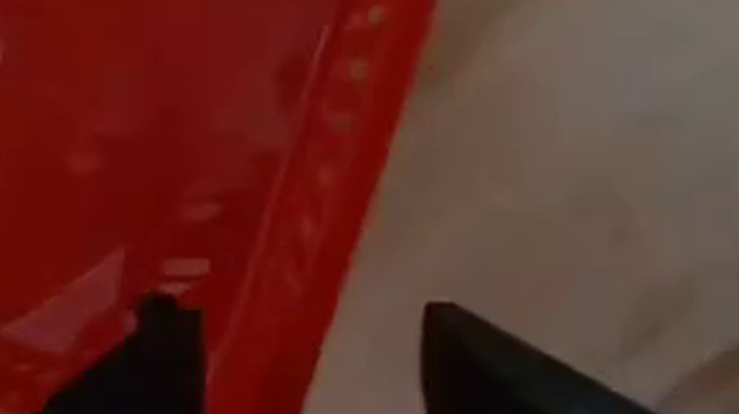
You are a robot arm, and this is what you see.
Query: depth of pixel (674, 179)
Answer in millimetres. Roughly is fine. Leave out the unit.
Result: 150
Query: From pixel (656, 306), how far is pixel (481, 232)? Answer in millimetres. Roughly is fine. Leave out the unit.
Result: 33
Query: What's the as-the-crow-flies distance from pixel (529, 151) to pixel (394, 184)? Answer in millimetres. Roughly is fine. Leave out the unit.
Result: 24
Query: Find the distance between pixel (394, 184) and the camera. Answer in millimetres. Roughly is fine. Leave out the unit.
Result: 149
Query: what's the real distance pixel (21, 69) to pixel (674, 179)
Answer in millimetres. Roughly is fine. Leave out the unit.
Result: 116
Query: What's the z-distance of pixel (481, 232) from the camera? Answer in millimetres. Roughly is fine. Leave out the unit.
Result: 151
